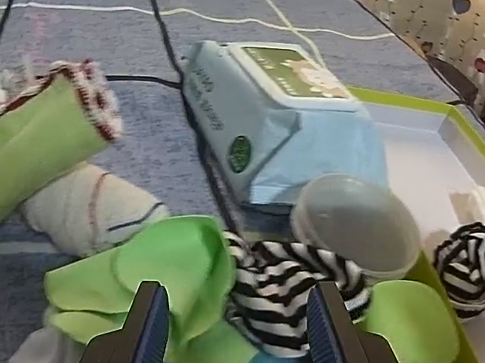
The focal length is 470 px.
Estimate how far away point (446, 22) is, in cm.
95.1
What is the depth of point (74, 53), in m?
0.381
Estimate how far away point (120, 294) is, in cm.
17.5
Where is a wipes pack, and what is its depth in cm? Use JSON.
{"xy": [280, 122], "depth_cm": 27.4}
